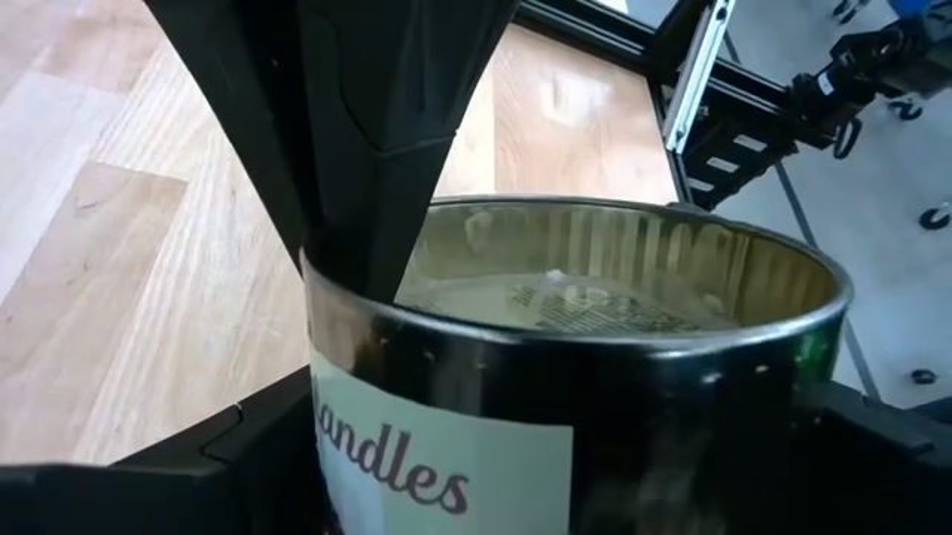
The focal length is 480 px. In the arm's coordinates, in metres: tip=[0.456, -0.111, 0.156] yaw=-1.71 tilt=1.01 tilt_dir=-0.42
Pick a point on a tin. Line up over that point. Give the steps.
Tin: at (595, 299)
Where the gripper would land: (370, 483)
Gap right in the picture ≈ 0.020 m
Gap up in the picture ≈ 0.018 m
Picture right, in the arm's axes = (cos(yaw), sin(yaw)) = (cos(-1.71), sin(-1.71)) = (-0.139, -0.990)
Picture up, in the arm's axes = (-sin(yaw), cos(yaw)) = (0.990, -0.139)
Move = gap right * picture right + gap up * picture up = 0.020 * (-0.139, -0.990) + 0.018 * (0.990, -0.139) = (0.015, -0.022) m
Target = tip + move = (0.456, -0.111) + (0.015, -0.022) = (0.471, -0.133) m
Length of the move = sqrt(0.015^2 + (-0.022)^2) = 0.027 m
Lined up to begin with (within 0.02 m)? 0.027 >= 0.02, so no
